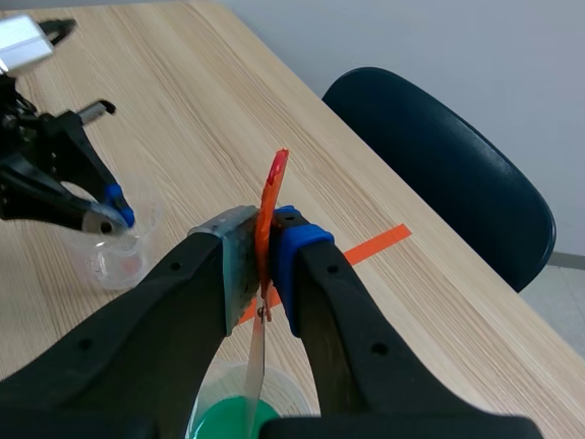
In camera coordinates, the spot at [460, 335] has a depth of 0.45 m.
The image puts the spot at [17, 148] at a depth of 0.31 m.
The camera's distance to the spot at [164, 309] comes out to 0.08 m.
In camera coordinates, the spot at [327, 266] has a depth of 0.09 m.
